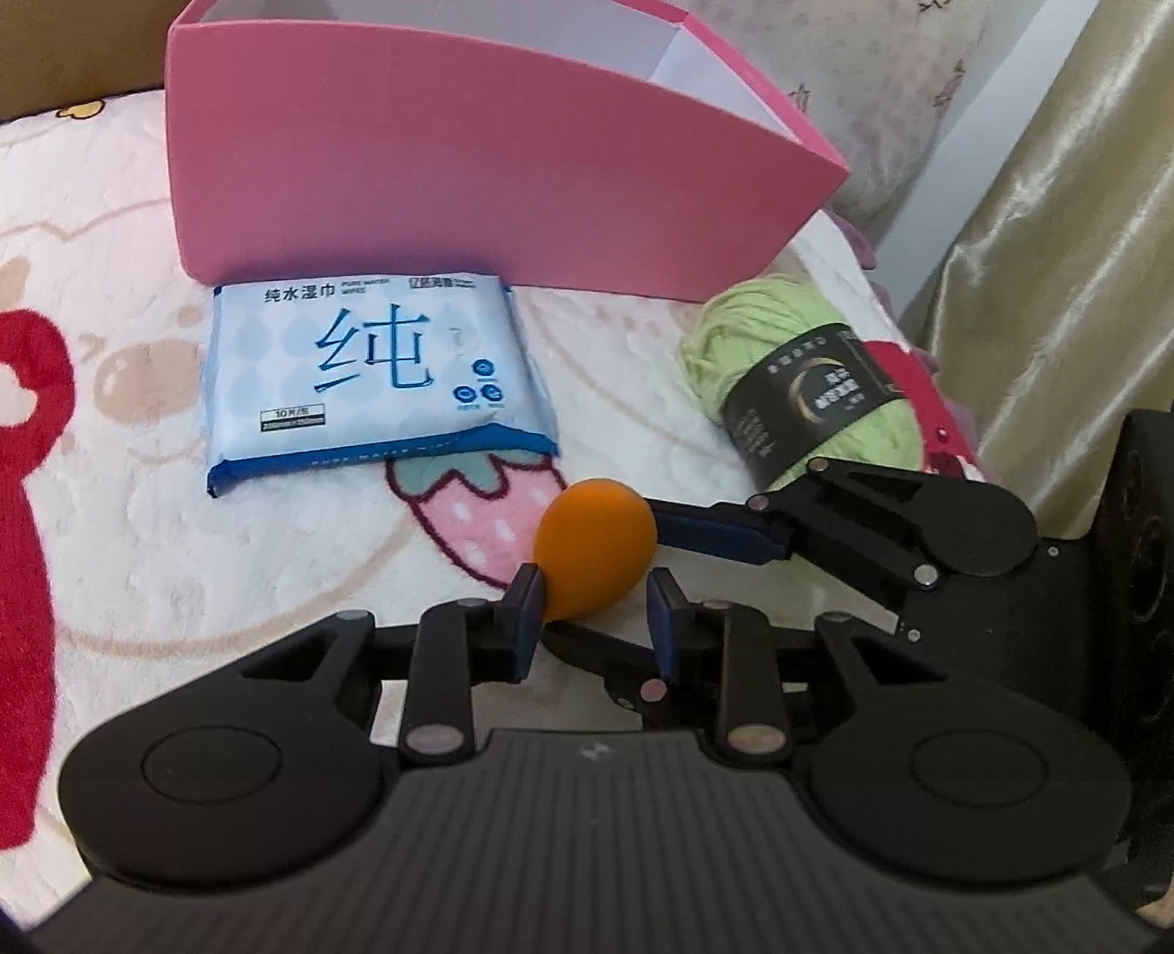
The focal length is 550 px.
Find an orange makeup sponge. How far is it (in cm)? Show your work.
Pixel: (596, 534)
Endpoints: (582, 481), (607, 608)
Size in the image = √((607 - 582)² + (608 - 481)²) = 129 px
Actual size ≈ 4.0 cm
Depth = focal length · actual size / size in the image = 550 · 4.0 / 129 = 17.1 cm
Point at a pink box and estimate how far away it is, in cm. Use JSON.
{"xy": [560, 144], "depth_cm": 17.2}
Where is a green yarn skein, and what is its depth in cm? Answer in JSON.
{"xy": [756, 316], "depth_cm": 21.8}
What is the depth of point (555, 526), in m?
0.16
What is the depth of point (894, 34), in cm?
33.6
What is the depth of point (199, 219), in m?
0.14
